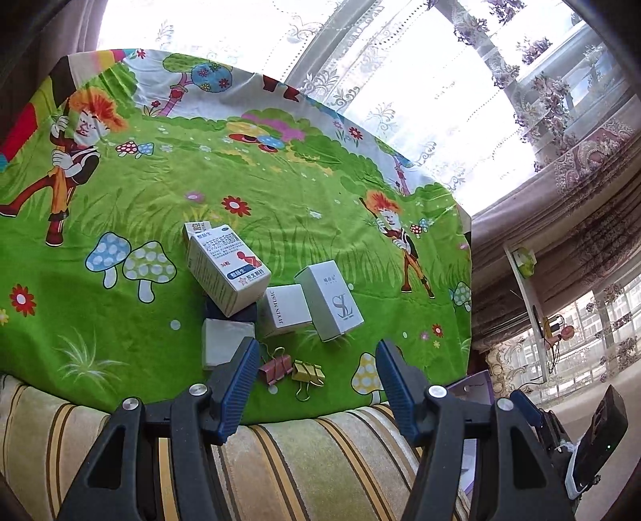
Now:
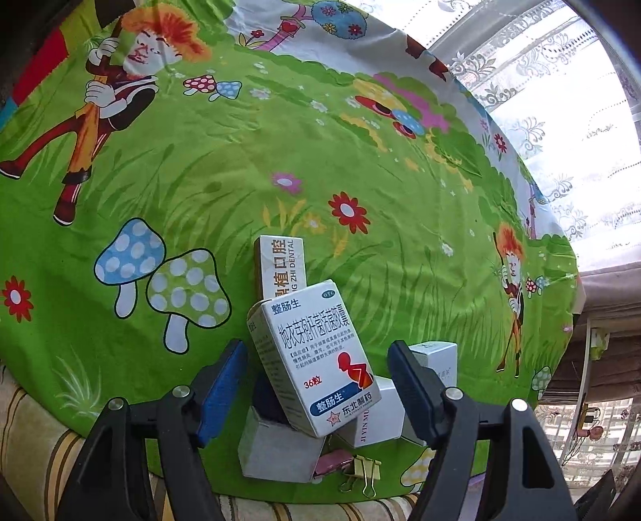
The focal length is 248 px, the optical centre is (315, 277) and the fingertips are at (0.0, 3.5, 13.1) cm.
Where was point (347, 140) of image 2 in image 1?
[227, 165]
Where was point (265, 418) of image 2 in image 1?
[210, 319]
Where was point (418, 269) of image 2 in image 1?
[293, 229]
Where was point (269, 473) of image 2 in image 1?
[223, 359]
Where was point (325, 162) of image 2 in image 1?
[216, 181]
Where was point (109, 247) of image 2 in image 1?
[93, 251]
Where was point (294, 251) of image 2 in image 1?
[205, 227]
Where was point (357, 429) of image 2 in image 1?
[271, 307]
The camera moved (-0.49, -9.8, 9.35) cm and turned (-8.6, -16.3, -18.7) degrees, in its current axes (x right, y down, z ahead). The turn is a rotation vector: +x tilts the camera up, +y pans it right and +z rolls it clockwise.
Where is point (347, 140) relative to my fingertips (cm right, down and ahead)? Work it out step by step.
Same point in image 1: (227, 165)
Lens distortion: too large to triangulate
Estimated depth ≈ 22.1 cm
Right of the camera ≈ 3.1 cm
Down from the camera ≈ -13.8 cm
From the fingertips = (right, down, depth) − fingertips = (3.1, -13.8, 22.1) − (0.0, 3.5, 13.1) = (3.1, -17.3, 9.0) cm
Between the fingers? no
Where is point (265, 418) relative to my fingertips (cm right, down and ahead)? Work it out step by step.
Same point in image 1: (210, 319)
Lens distortion: too large to triangulate
Estimated depth ≈ 12.2 cm
Right of the camera ≈ -2.9 cm
Down from the camera ≈ 8.0 cm
From the fingertips = (right, down, depth) − fingertips = (-2.9, 8.0, 12.2) − (0.0, 3.5, 13.1) = (-2.9, 4.5, -0.9) cm
Between the fingers? no
